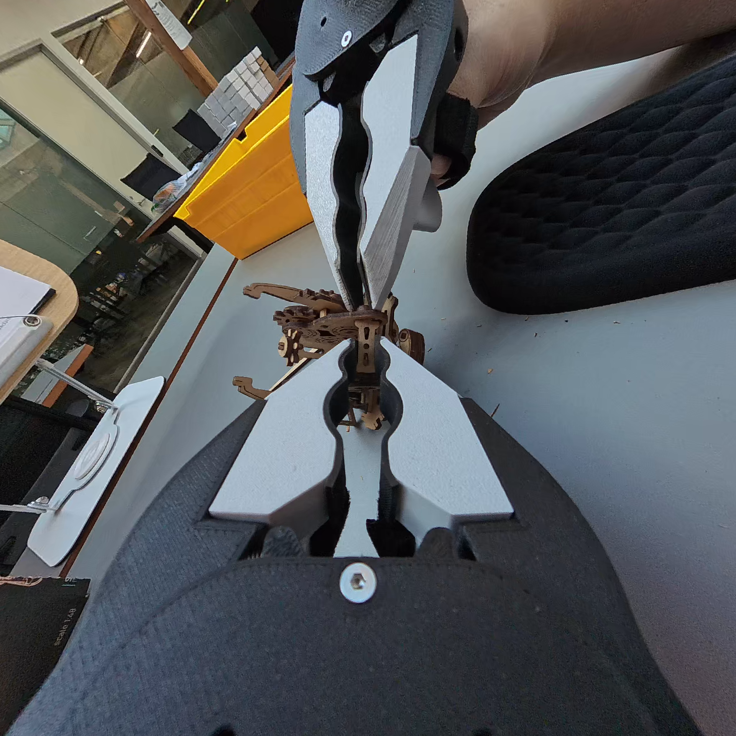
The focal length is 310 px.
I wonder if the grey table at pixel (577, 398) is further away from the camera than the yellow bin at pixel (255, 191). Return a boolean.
False
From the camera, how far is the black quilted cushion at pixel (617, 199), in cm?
The distance between the camera and the black quilted cushion at pixel (617, 199) comes out to 14.8 cm.
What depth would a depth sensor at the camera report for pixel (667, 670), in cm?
From where the picture was taken, pixel (667, 670) is about 8.5 cm away.
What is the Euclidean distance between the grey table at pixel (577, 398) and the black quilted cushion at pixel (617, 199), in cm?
The direct distance between the grey table at pixel (577, 398) and the black quilted cushion at pixel (617, 199) works out to 10.0 cm.
